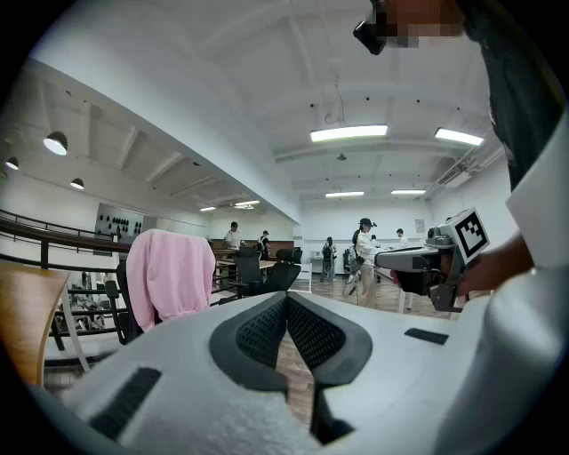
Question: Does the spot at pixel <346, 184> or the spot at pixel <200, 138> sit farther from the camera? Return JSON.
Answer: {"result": "spot at pixel <346, 184>"}

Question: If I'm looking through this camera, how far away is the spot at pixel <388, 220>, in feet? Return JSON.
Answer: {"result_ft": 17}

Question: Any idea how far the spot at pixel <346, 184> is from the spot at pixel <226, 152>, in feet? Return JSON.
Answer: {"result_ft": 14}

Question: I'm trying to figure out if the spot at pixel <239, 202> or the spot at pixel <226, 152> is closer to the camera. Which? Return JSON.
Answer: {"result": "spot at pixel <226, 152>"}

